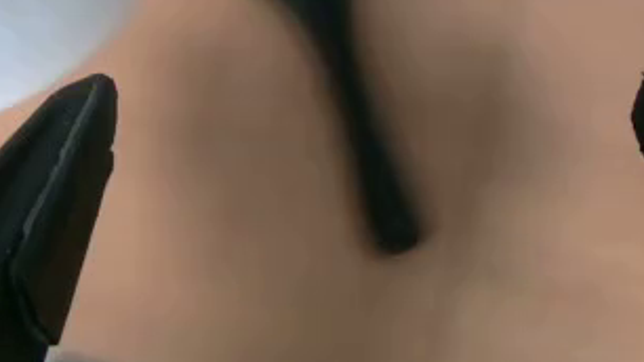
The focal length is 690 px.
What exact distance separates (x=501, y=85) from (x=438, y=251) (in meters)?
0.070

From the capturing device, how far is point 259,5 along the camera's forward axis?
0.266 metres

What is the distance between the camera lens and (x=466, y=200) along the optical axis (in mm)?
237

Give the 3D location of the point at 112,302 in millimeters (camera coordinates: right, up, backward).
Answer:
(-66, -38, -222)

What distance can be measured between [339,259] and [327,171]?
32 mm

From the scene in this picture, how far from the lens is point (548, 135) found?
0.247m

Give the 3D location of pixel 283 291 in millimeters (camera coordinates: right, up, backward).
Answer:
(-12, -35, -224)

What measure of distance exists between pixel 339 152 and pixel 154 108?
0.226 ft

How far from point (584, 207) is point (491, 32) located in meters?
0.077

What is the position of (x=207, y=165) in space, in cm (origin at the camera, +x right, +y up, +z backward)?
(-4.0, 0.6, -23.9)

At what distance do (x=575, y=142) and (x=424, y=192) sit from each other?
5.9cm

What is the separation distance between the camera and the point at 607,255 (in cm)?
23.0

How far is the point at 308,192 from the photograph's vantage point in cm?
23.7

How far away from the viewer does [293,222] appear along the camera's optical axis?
0.233m

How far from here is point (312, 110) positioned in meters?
0.249

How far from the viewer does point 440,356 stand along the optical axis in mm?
217

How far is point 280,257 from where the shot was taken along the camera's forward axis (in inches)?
8.97
